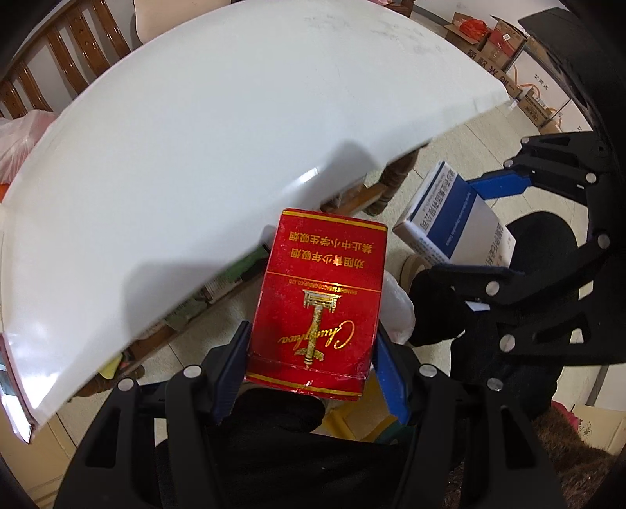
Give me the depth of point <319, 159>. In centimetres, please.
15.4
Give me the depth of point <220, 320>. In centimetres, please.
63.6
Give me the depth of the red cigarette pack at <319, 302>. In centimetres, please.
10.0
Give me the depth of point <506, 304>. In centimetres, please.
7.4
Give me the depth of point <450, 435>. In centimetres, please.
4.2
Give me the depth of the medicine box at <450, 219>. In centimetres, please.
11.8
